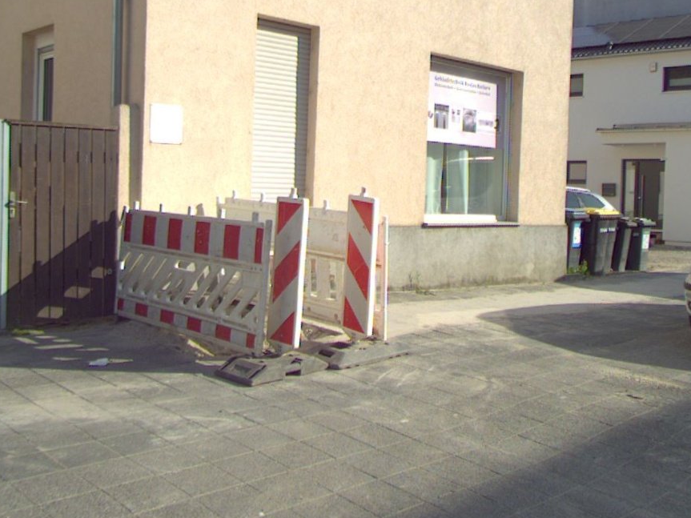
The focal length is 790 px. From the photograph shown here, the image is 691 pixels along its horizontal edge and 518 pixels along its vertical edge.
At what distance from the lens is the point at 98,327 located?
7053 millimetres

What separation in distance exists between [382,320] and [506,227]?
4.17 meters

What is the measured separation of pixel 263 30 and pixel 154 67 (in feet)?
4.83

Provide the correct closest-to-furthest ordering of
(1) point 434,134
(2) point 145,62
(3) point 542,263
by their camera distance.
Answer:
1. (2) point 145,62
2. (1) point 434,134
3. (3) point 542,263

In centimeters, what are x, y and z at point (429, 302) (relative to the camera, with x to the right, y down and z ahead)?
(93, 46, 906)

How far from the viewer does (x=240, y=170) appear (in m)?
8.06

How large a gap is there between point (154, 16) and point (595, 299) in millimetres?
6390

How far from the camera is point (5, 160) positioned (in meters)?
6.44

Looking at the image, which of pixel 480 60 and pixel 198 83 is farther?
pixel 480 60

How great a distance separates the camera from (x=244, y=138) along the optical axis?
8084mm

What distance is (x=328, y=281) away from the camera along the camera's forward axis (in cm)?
697

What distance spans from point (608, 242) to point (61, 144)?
9.65 metres

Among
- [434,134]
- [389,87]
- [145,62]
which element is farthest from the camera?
[434,134]

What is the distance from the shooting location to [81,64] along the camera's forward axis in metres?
8.15

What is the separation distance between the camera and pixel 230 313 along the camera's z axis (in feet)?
24.3

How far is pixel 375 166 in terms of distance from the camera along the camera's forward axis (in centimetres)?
944

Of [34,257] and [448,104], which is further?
[448,104]

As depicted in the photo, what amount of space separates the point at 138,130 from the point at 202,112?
704 millimetres

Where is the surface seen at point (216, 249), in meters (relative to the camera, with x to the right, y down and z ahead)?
(-1.02, -0.07, 6.25)

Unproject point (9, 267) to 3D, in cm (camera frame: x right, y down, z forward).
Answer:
(-283, 8, 653)

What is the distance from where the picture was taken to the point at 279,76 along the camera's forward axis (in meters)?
8.47

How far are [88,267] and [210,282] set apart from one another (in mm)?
1283

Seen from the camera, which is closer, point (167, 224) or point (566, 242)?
point (167, 224)
